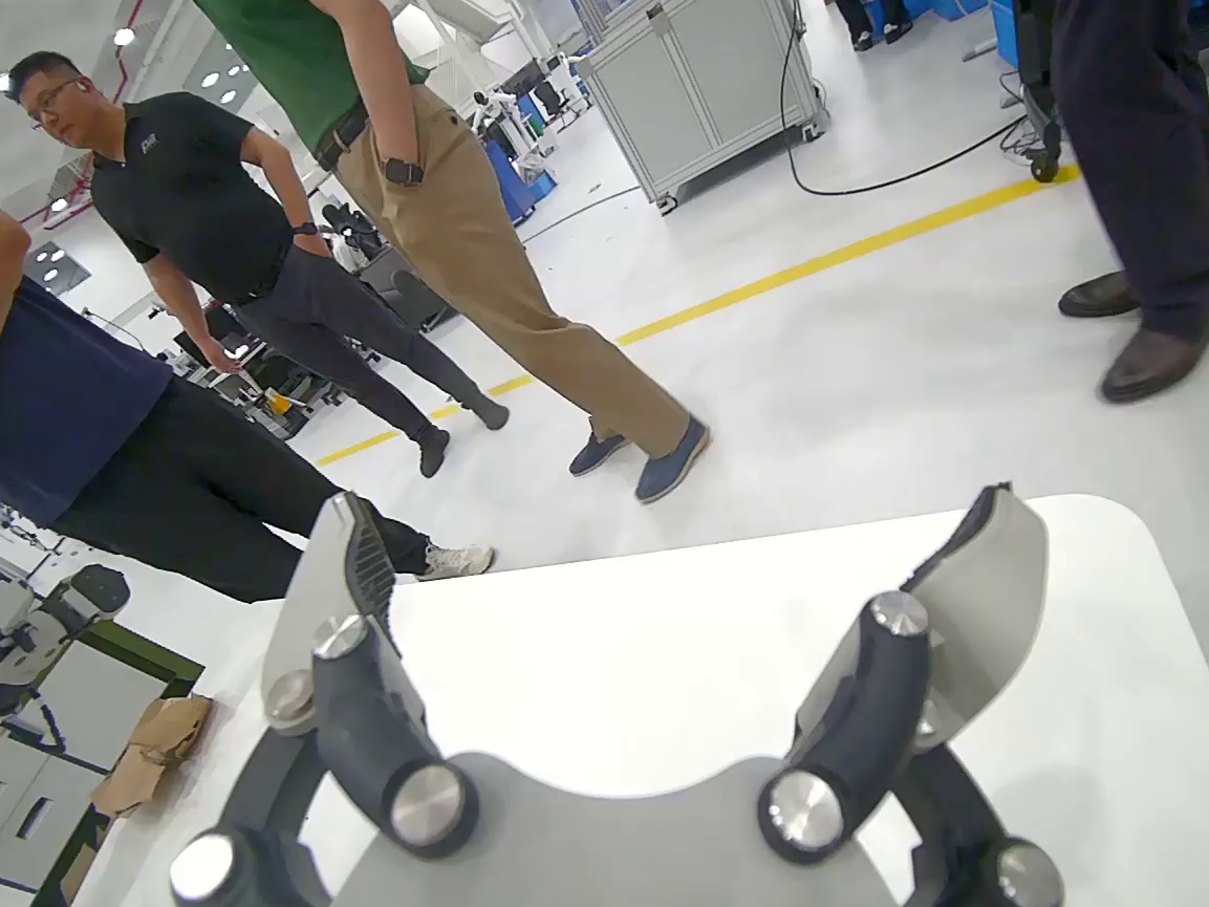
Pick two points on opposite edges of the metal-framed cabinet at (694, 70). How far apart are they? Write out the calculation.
Real size ≈ 94.9 cm
Edge pixels: (603, 117), (798, 19)
Apparent size = sqrt((798 - 603)^2 + (117 - 19)^2) = 218 px
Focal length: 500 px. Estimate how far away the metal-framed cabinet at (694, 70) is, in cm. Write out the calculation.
Depth = focal length * real size / apparent size = 500 * 94.9 / 218 = 217.7 cm
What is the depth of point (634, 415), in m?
1.23
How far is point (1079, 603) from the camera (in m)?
0.22
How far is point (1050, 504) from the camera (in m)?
0.25
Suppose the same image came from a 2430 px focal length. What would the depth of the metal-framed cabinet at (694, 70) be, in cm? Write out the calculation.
Depth = focal length * real size / apparent size = 2430 * 94.9 / 218 = 1057.8 cm
